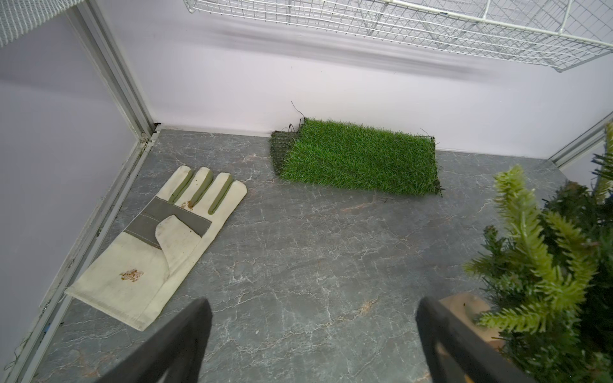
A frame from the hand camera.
How distant is the turf from the gripper fingertips?
396 mm
Relative to the hand, does the glove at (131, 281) fall on the left or right?
Left
Along the line the hand is pointing, how far ahead of the fingertips does the glove lie?
159 mm
